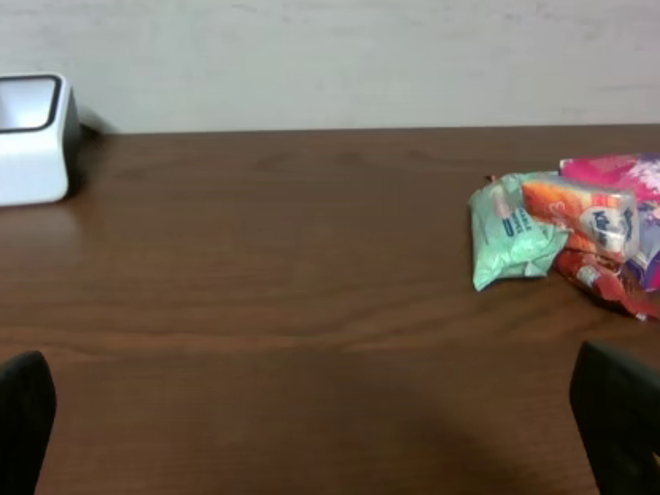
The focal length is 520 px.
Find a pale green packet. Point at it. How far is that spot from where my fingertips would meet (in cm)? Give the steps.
Where the fingertips would meet: pixel (302, 396), depth ≈ 9.5 cm
Pale green packet: pixel (518, 241), depth ≈ 37.0 cm
Forward = object depth - fingertip depth = 37.0 - 9.5 = 27.5 cm
Right of the fingertips ≈ 15.5 cm
Down from the fingertips ≈ -1.0 cm
Distance = √(forward² + right² + down²) = √(27.5² + 15.5² + (-1.0)²) = 31.6 cm
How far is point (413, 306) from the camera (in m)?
0.36
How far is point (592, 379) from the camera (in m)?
0.09
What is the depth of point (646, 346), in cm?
32.6
